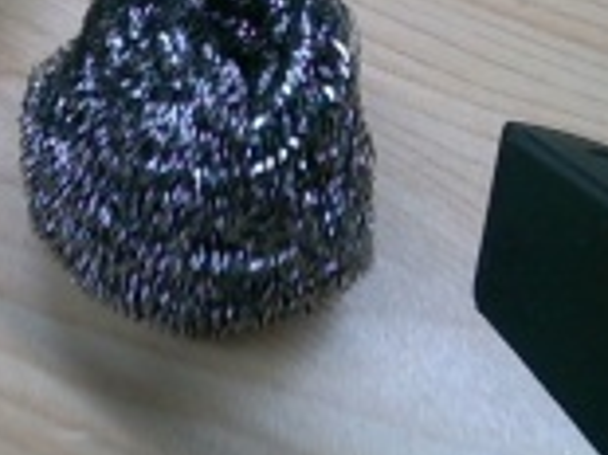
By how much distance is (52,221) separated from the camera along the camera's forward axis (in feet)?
0.434

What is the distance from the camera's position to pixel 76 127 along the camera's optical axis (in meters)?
0.127

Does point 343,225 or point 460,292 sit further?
point 460,292

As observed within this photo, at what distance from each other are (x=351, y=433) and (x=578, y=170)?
75mm

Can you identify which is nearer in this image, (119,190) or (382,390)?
(119,190)

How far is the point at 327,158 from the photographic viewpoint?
0.131 metres

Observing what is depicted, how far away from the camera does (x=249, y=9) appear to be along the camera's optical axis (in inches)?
5.32

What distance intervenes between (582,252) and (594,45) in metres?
0.118

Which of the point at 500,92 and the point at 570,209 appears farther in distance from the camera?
the point at 500,92

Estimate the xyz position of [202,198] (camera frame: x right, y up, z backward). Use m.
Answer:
(-0.015, 0.004, -0.125)

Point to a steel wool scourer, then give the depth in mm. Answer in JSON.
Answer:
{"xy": [202, 119], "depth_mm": 125}

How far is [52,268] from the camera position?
15.7 cm

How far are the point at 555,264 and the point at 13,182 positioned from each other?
0.106m

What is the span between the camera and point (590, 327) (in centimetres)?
9.3

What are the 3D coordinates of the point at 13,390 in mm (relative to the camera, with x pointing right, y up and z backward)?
(-51, -29, -147)

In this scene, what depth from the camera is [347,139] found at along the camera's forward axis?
0.440ft

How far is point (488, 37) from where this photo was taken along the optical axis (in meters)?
0.195
